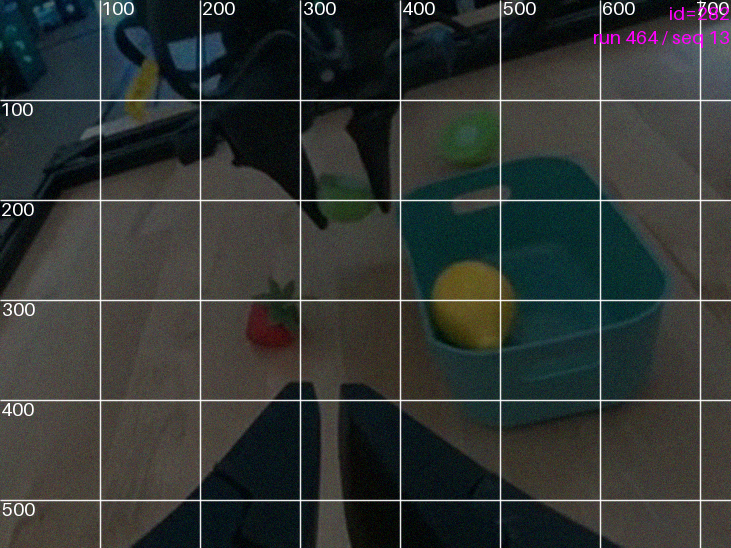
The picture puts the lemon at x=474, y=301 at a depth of 0.357 metres.
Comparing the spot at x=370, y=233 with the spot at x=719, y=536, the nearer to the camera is the spot at x=719, y=536.
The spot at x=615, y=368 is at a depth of 0.307 metres.
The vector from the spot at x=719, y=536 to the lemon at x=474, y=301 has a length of 0.141 metres.
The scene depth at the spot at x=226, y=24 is 0.332 metres.
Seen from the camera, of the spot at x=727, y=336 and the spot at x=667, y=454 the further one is the spot at x=727, y=336.
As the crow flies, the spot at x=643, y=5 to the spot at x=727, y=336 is 0.431 metres.
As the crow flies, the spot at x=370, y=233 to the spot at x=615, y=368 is 0.230 metres.
